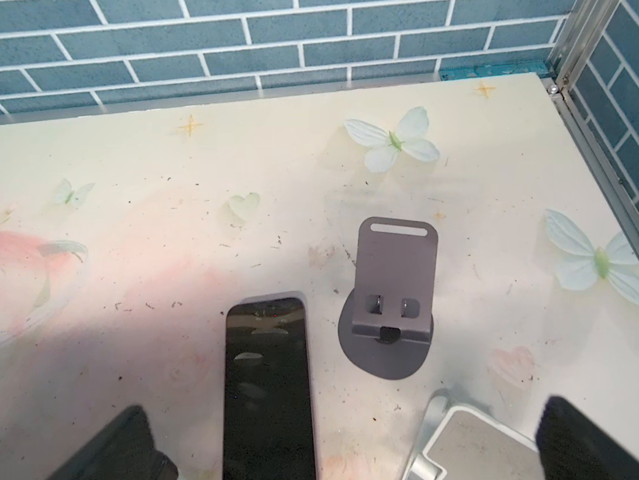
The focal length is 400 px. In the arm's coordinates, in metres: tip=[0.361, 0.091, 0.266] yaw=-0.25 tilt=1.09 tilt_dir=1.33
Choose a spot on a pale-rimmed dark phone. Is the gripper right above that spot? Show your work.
Pale-rimmed dark phone: at (268, 406)
Where the gripper would land: (347, 473)
Error right in the picture ~ -0.063 m
Error up in the picture ~ 0.043 m
Picture right, in the arm's axes = (cos(yaw), sin(yaw)) = (cos(-0.25), sin(-0.25)) = (0.969, -0.247)
Picture up, in the arm's axes = (-sin(yaw), cos(yaw)) = (0.247, 0.969)
Move = error right * picture right + error up * picture up = -0.063 * (0.969, -0.247) + 0.043 * (0.247, 0.969) = (-0.050, 0.057) m
New position = tip + move = (0.361, 0.091) + (-0.050, 0.057) = (0.311, 0.148) m
Length of the move = sqrt((-0.050)**2 + 0.057**2) = 0.076 m
Lined up (within 0.02 m)? 0.076 >= 0.02, so no
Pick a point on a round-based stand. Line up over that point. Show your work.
Round-based stand: at (389, 357)
Where the gripper would land: (347, 473)
Error right in the picture ~ 0.039 m
Error up in the picture ~ 0.078 m
Picture right, in the arm's axes = (cos(yaw), sin(yaw)) = (cos(-0.25), sin(-0.25)) = (0.969, -0.247)
Picture up, in the arm's axes = (-sin(yaw), cos(yaw)) = (0.247, 0.969)
Move = error right * picture right + error up * picture up = 0.039 * (0.969, -0.247) + 0.078 * (0.247, 0.969) = (0.057, 0.066) m
New position = tip + move = (0.361, 0.091) + (0.057, 0.066) = (0.418, 0.157) m
Length of the move = sqrt(0.057**2 + 0.066**2) = 0.087 m
Lined up to begin with (within 0.02 m)? 0.087 >= 0.02, so no
